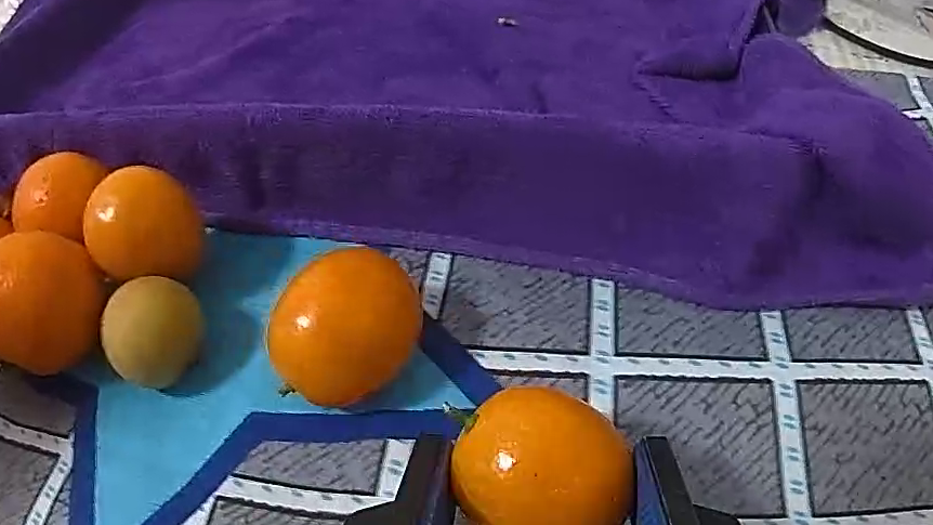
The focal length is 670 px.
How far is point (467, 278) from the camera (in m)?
0.169
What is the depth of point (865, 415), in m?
0.139
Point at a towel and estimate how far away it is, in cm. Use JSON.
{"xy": [543, 83], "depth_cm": 22.3}
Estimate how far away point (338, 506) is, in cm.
12.7
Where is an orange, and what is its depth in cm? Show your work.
Pixel: (345, 323)
Edges: (278, 372), (409, 279)
Size in the image = sqrt((409 - 278)^2 + (372 - 279)^2) = 161 px
Actual size: about 3.4 cm
Distance from the camera = focal length * actual size / size in the image = 670 * 3.4 / 161 = 14.1 cm
